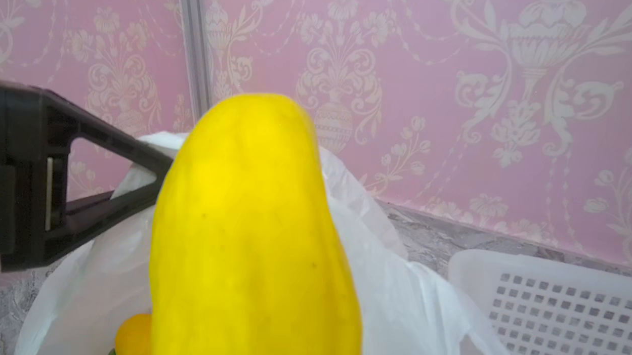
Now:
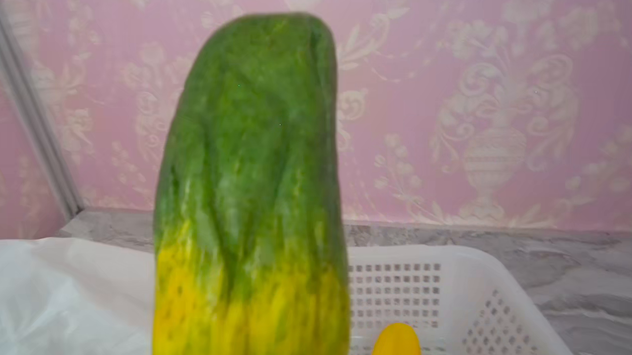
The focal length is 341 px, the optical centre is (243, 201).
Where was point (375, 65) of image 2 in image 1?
out of view
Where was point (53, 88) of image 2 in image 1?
[223, 32]
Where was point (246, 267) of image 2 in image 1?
moved
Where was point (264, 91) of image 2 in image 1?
moved
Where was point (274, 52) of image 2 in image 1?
moved
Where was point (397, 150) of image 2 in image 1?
out of view
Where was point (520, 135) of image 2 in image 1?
out of view
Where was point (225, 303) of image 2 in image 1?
moved
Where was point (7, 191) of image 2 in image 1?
[162, 123]
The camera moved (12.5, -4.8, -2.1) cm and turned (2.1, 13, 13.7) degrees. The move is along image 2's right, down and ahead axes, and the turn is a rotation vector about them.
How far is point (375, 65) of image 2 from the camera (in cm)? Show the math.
Same point in image 1: out of view, so can't triangulate
Depth ≈ 51.5 cm
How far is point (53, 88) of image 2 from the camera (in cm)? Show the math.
Same point in image 1: (223, 32)
Lens distortion: small, but non-square pixels can throw off triangulation
Depth ≈ 72.7 cm
